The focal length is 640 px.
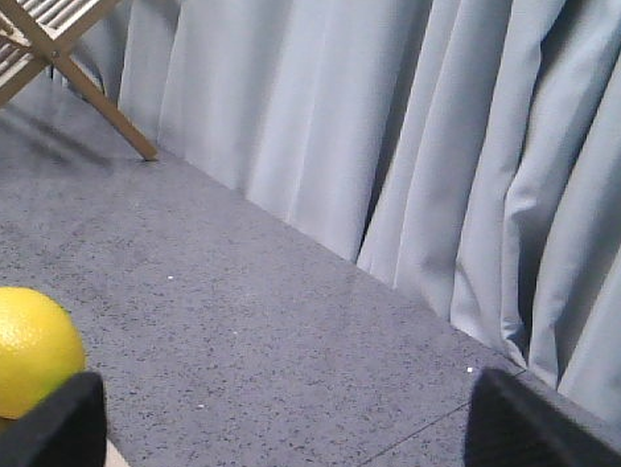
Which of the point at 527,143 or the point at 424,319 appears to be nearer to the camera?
the point at 527,143

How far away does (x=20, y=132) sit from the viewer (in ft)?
2.73

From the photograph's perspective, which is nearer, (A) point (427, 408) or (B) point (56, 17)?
(A) point (427, 408)

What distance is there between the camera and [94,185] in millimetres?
723

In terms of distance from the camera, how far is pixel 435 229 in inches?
23.56

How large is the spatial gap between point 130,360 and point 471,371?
0.27 metres

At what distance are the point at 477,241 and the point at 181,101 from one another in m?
0.45

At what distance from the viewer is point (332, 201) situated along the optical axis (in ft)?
2.26

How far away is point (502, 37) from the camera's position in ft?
1.76

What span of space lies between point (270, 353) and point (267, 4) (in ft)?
1.40

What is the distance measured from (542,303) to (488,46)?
214 mm

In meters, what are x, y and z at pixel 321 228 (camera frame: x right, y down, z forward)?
(0.012, -0.006, 0.708)

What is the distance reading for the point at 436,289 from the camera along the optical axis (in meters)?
0.61

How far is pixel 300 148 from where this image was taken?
0.73 meters

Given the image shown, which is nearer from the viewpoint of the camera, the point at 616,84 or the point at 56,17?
the point at 616,84

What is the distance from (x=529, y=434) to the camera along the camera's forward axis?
9.1 cm

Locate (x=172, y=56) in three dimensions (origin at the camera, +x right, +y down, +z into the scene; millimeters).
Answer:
(-178, -228, 835)

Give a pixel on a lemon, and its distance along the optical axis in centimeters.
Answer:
(12, 351), 32.4 centimeters
